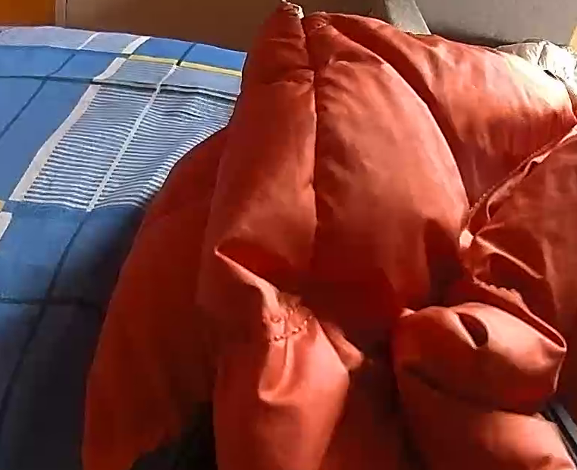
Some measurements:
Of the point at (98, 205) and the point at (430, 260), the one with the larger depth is the point at (98, 205).
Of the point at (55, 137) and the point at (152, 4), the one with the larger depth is the point at (152, 4).
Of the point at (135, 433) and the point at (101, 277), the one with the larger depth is the point at (101, 277).
